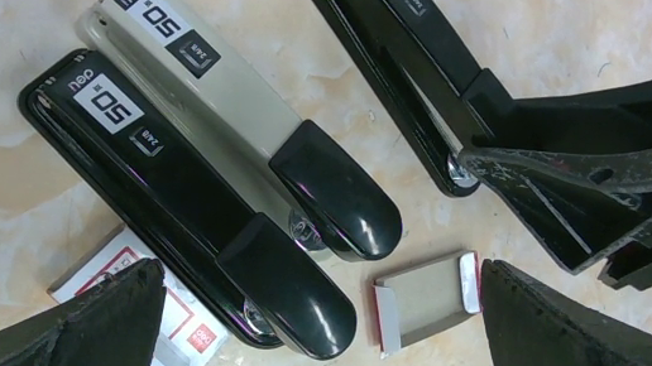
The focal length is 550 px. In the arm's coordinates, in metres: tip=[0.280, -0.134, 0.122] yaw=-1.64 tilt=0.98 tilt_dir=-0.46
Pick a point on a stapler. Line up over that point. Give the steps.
Stapler: at (265, 288)
Where the gripper would land: (246, 257)
Error right in the image ≈ 0.007 m
Error up in the image ≈ -0.012 m
Image right, in the arm's axes = (cos(yaw), sin(yaw)) = (cos(-1.64), sin(-1.64)) = (-0.069, -0.998)
Image up, in the arm's axes = (-sin(yaw), cos(yaw)) = (0.998, -0.069)
Move = error right × image right + error up × image up = 0.007 × (-0.069, -0.998) + (-0.012) × (0.998, -0.069) = (-0.012, -0.006) m
Goal = tip + move = (0.280, -0.134) + (-0.012, -0.006) = (0.268, -0.140) m
Distance to move = √((-0.012)² + (-0.006)²) = 0.013 m
Lined up already (within 0.02 m)? 0.013 < 0.02, so yes
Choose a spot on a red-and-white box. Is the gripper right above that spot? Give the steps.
Red-and-white box: at (195, 335)
Where the gripper would land: (246, 257)
Error right in the image ≈ -0.004 m
Error up in the image ≈ -0.037 m
Image right, in the arm's axes = (cos(yaw), sin(yaw)) = (cos(-1.64), sin(-1.64)) = (-0.069, -0.998)
Image up, in the arm's axes = (-sin(yaw), cos(yaw)) = (0.998, -0.069)
Move = error right × image right + error up × image up = -0.004 × (-0.069, -0.998) + (-0.037) × (0.998, -0.069) = (-0.037, 0.007) m
Goal = tip + move = (0.280, -0.134) + (-0.037, 0.007) = (0.243, -0.127) m
Distance to move = √((-0.037)² + 0.007²) = 0.038 m
Lined up (within 0.02 m)? 0.038 ≥ 0.02, so no
